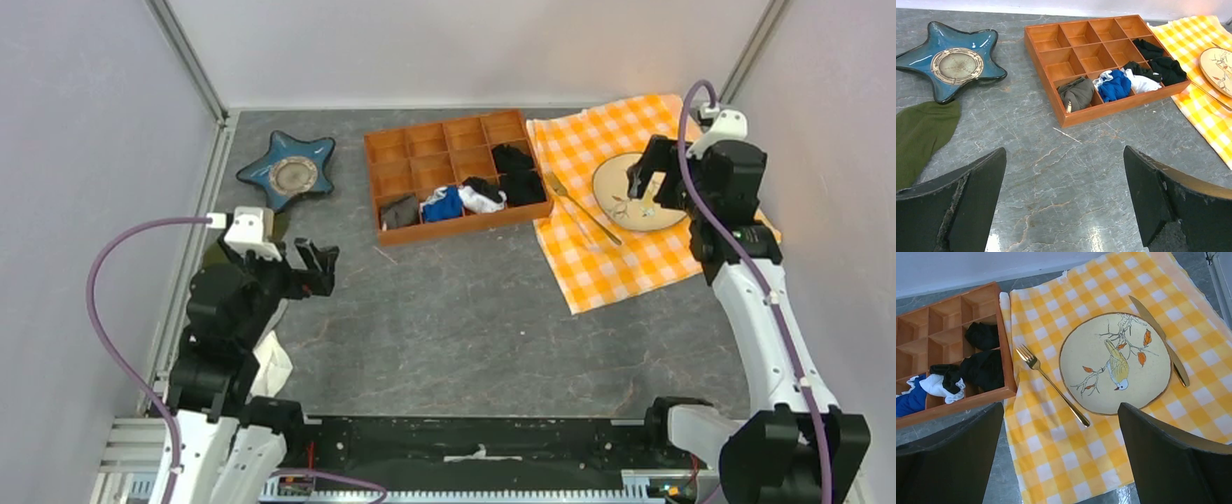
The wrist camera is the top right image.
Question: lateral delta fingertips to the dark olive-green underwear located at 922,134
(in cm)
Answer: left 24.7 cm

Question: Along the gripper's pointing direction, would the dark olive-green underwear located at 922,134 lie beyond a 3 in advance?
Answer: yes

